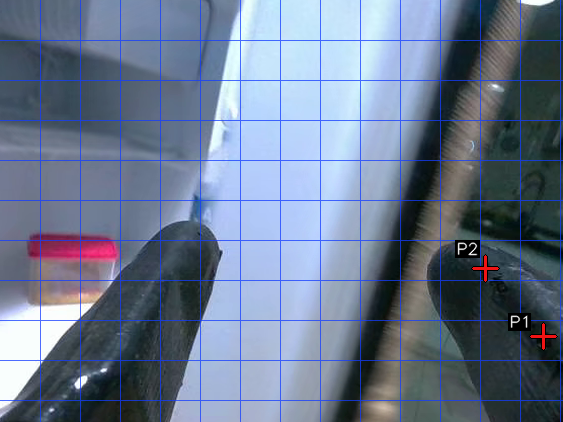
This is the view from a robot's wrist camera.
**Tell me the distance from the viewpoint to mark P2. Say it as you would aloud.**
Seventy-seven millimetres

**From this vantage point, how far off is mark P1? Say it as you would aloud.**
Sixty millimetres

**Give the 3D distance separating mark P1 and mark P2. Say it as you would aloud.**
Eighteen millimetres

